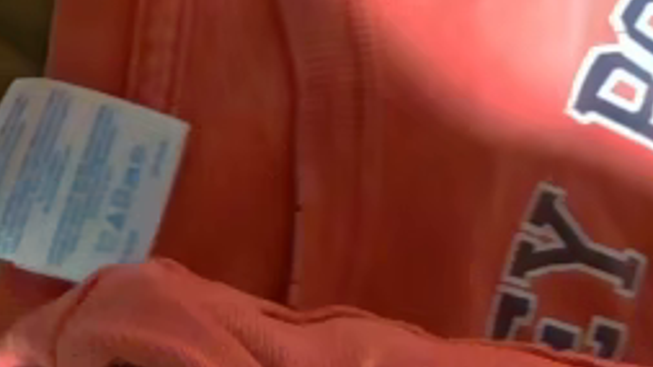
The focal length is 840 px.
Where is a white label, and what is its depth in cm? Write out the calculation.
Location: (60, 189)
Edge pixels: (35, 269), (89, 91)
Size in the image = √((89 - 35)² + (269 - 91)²) = 186 px
Physical size ≈ 3.3 cm
Distance from the camera = focal length · physical size / size in the image = 840 · 3.3 / 186 = 14.9 cm
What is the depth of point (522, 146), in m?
0.193
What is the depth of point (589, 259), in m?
0.203
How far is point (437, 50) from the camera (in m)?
0.179
